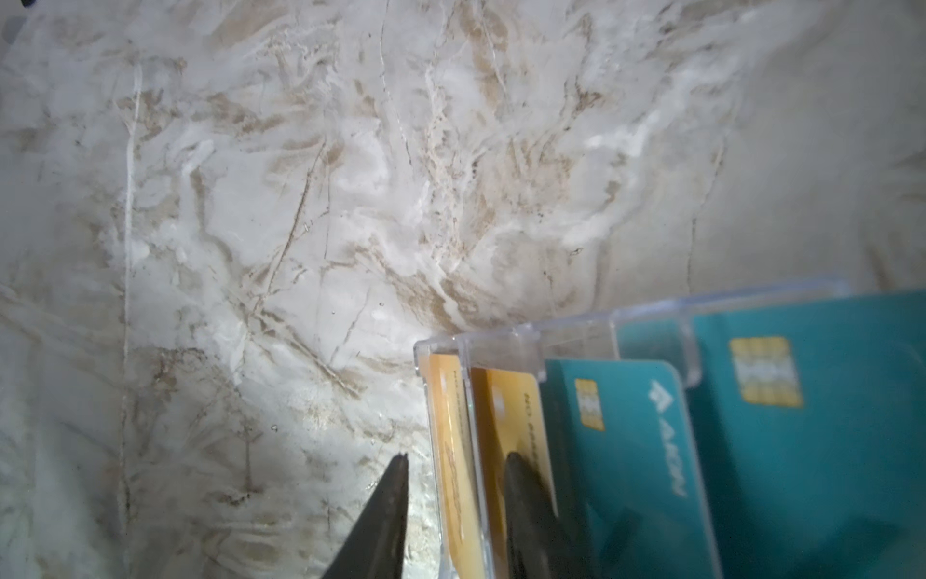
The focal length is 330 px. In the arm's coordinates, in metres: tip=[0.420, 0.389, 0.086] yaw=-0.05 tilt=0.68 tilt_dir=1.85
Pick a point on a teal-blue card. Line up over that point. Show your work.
Teal-blue card: at (632, 505)
Spot straight below the gripper: (469, 449)
Error right in the image ≈ 0.044 m
Error up in the image ≈ 0.002 m
Image right, in the arm's axes = (cos(yaw), sin(yaw)) = (cos(-0.05), sin(-0.05)) = (0.999, -0.050)
Image up, in the arm's axes = (-sin(yaw), cos(yaw)) = (0.050, 0.999)
Move = error right · image right + error up · image up = 0.044 · (0.999, -0.050) + 0.002 · (0.050, 0.999) = (0.044, 0.000) m
Target = tip + move = (0.420, 0.389) + (0.044, 0.000) = (0.464, 0.389) m
Length of the move = √(0.044² + 0.000²) = 0.044 m
Lined up to begin with (within 0.02 m)? 0.044 ≥ 0.02, so no
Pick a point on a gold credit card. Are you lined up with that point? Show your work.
Gold credit card: at (506, 392)
Spot straight below the gripper: (469, 449)
Error right in the image ≈ 0.015 m
Error up in the image ≈ 0.021 m
Image right, in the arm's axes = (cos(yaw), sin(yaw)) = (cos(-0.05), sin(-0.05)) = (0.999, -0.050)
Image up, in the arm's axes = (-sin(yaw), cos(yaw)) = (0.050, 0.999)
Move = error right · image right + error up · image up = 0.015 · (0.999, -0.050) + 0.021 · (0.050, 0.999) = (0.016, 0.020) m
Target = tip + move = (0.420, 0.389) + (0.016, 0.020) = (0.436, 0.409) m
Length of the move = √(0.016² + 0.020²) = 0.026 m
Lined up (within 0.02 m)? 0.026 ≥ 0.02, so no
